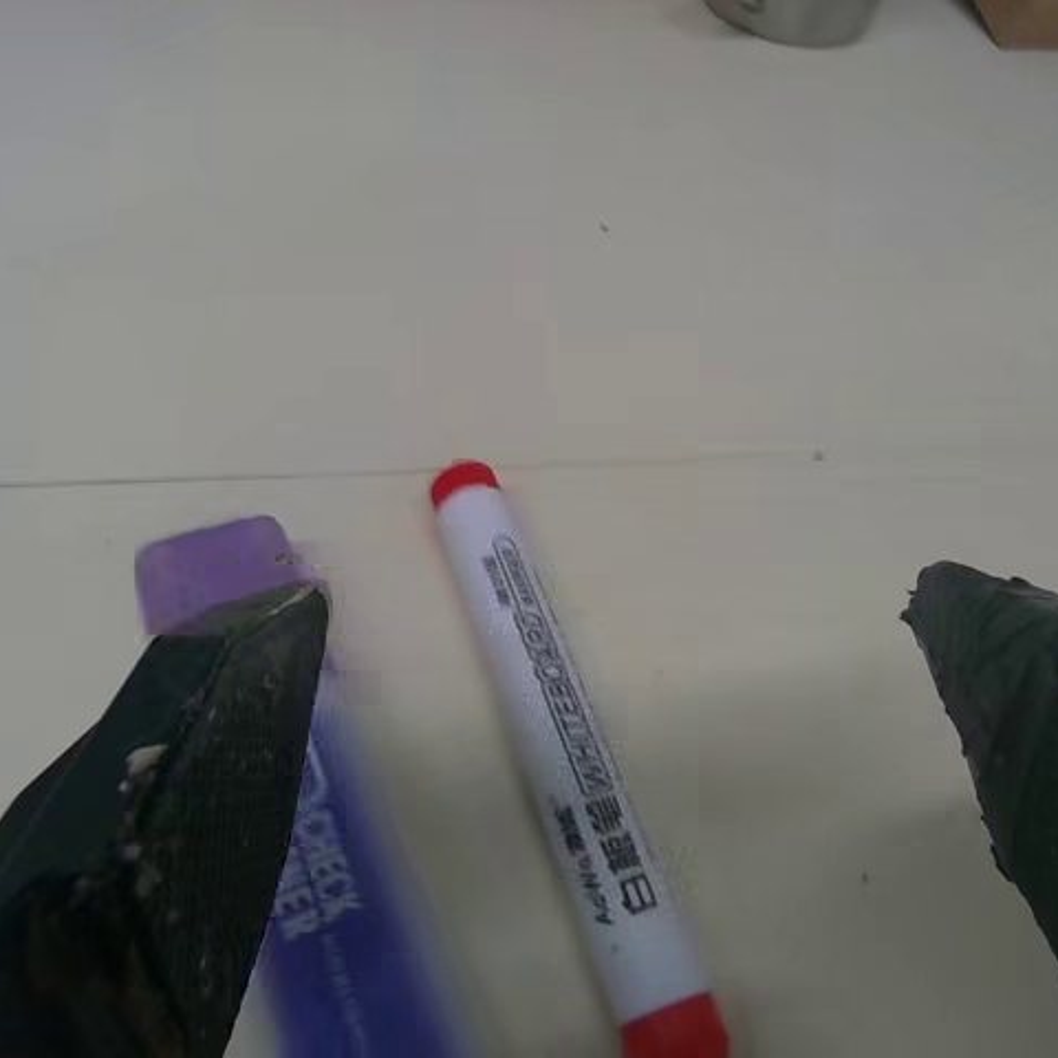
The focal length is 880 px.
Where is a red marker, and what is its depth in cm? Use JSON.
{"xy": [638, 942], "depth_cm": 12.3}
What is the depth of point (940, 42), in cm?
38.1
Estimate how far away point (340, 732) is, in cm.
13.4
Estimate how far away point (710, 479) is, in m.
0.193
